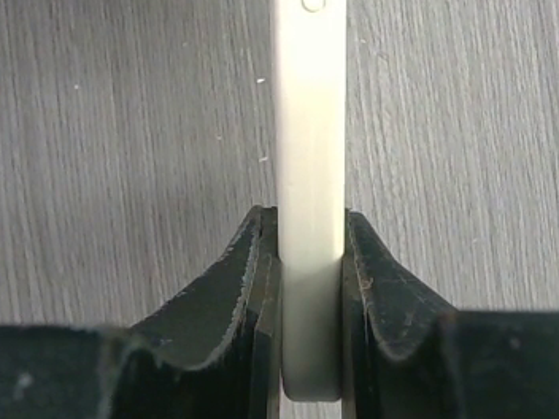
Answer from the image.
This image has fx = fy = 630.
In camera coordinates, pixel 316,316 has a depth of 11.5 cm.
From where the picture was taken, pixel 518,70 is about 27.9 cm away.
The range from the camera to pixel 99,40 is 26.7 cm.
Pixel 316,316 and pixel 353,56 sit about 18.4 cm from each other.
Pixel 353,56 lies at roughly 27.4 cm from the camera.
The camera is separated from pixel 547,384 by 3.2 cm.
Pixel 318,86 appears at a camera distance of 10.1 cm.
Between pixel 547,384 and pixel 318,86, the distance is 7.5 cm.
